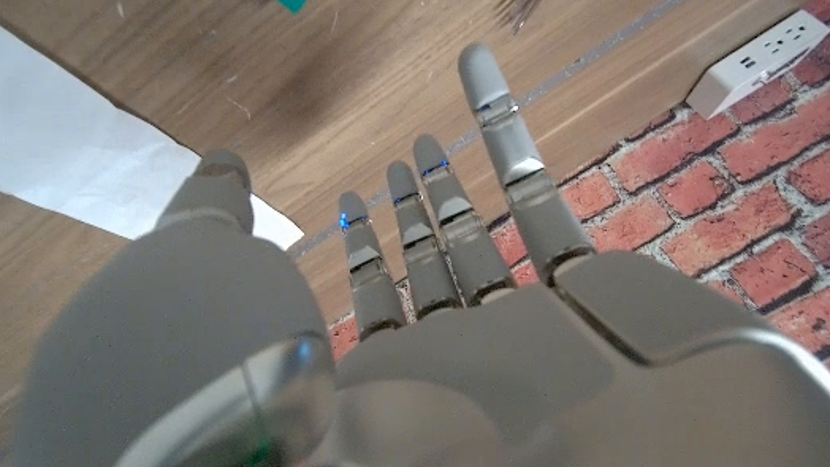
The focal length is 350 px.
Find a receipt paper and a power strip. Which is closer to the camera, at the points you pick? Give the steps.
Receipt paper: at (29, 111), depth ≈ 16.1 cm
Power strip: at (764, 54), depth ≈ 47.2 cm
Compare the depths: 16.1 < 47.2
Answer: receipt paper
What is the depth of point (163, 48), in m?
0.168
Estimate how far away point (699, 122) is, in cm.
55.6
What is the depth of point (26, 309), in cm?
26.1
